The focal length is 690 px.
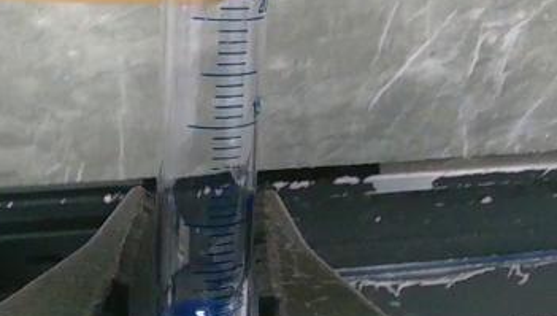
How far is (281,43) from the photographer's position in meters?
0.262

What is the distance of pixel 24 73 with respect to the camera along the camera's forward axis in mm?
249

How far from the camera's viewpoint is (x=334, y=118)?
290 millimetres

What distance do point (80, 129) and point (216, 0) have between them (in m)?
0.168

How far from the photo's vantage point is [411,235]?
34.3 centimetres

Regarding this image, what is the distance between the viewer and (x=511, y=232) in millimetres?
355

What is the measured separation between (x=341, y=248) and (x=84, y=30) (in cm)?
16.6

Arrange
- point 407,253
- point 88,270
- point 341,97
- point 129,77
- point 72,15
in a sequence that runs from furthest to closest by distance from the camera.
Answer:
point 407,253
point 341,97
point 129,77
point 72,15
point 88,270

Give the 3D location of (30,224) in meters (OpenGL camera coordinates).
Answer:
(-0.106, -0.028, -0.289)

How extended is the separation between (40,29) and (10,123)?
44 mm

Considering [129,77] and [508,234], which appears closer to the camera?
[129,77]

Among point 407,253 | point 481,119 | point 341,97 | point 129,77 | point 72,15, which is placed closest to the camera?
point 72,15

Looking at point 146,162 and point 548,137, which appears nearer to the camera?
point 146,162

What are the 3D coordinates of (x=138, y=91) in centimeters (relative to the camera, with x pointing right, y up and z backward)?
(-5.5, 2.6, -26.3)

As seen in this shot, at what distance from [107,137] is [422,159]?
0.141 m

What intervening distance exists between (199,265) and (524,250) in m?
0.272

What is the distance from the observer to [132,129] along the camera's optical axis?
27.4cm

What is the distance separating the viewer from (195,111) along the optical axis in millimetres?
124

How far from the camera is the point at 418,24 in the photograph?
26.9 centimetres

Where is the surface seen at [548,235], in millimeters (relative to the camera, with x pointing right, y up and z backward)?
(138, -39, -362)

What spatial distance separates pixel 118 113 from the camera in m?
0.268

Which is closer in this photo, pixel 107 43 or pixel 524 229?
pixel 107 43

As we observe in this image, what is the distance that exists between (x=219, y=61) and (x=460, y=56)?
0.604 ft
